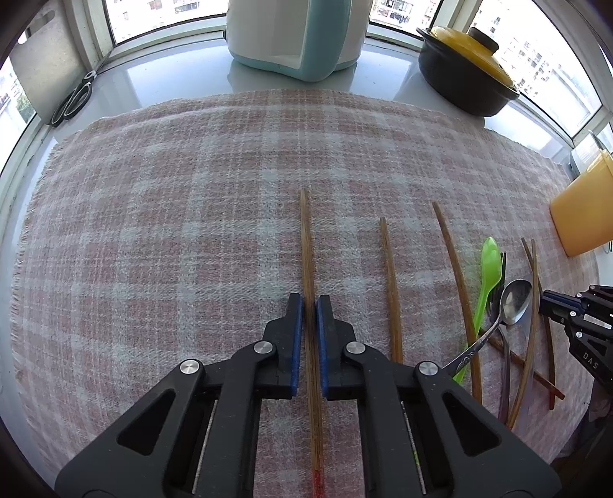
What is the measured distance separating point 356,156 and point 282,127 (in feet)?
0.208

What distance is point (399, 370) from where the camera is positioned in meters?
0.069

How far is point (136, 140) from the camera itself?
0.157 meters

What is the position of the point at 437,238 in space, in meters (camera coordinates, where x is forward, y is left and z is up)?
(0.153, -0.094, 0.002)

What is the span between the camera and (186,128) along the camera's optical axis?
16.5 cm

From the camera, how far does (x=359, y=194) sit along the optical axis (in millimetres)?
158

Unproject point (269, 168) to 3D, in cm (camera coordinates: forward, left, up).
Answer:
(15.7, 2.6, 5.0)

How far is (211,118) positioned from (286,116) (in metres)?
0.065

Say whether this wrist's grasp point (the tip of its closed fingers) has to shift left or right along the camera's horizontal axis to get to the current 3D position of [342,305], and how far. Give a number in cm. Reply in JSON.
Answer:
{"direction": "right", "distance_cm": 2.0}

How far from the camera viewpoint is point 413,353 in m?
0.122

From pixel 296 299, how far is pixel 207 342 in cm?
5.6

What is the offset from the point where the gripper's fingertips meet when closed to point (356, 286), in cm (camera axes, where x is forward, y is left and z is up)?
(0.3, -2.9, 0.9)

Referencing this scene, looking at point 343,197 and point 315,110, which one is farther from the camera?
point 315,110

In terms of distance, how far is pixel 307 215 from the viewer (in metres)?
0.147

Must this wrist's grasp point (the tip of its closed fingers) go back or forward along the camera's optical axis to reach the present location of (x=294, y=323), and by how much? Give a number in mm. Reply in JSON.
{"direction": "back", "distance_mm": 38}

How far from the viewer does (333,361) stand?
0.074 m

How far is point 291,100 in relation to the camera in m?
0.189

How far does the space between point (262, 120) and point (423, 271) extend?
16.8 cm

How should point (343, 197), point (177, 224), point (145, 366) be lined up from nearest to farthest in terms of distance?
point (145, 366) → point (177, 224) → point (343, 197)

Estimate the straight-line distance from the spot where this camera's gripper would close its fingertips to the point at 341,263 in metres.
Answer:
0.031

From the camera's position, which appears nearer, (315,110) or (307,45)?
(307,45)

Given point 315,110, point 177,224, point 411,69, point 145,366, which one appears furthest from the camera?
point 411,69

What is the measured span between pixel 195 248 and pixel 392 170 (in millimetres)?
151

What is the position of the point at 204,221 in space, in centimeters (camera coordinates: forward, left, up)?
(13.7, 6.4, 1.2)

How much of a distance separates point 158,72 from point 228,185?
250 millimetres

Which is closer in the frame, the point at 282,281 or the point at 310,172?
the point at 282,281

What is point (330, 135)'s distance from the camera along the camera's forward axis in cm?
17.6
